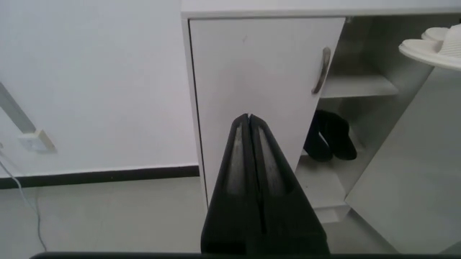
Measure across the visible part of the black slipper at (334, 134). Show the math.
Physical size ≈ 9.1 cm
Edge pixels: (324, 138), (348, 131)
Apparent size = √((348 − 324)² + (138 − 131)²) = 25 px
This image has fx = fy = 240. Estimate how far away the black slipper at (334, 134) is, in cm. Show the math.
Depth = focal length × physical size / apparent size = 240 × 9.1 / 25 = 87.4 cm
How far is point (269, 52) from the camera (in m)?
0.423
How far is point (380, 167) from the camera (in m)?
0.724
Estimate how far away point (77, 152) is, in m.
0.988
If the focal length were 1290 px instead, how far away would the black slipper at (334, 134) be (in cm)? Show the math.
Depth = focal length × physical size / apparent size = 1290 × 9.1 / 25 = 469.6 cm
